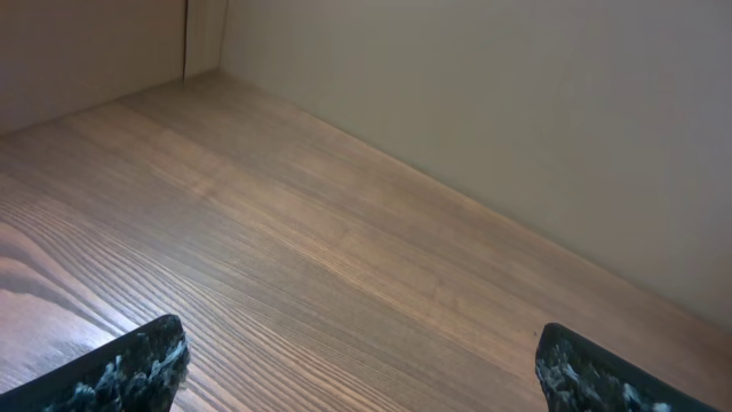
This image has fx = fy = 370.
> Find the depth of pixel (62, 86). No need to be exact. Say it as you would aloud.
fifty-five centimetres
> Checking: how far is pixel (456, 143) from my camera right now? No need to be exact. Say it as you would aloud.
seventy-eight centimetres
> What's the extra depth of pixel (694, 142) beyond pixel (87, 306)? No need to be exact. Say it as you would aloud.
twenty-five centimetres
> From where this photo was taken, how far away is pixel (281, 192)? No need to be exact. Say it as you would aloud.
sixty-one centimetres
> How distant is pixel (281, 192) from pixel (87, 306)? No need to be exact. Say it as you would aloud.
thirty centimetres
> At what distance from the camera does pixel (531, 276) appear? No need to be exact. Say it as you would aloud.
sixty-eight centimetres
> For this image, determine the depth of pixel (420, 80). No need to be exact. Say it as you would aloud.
seventy-four centimetres
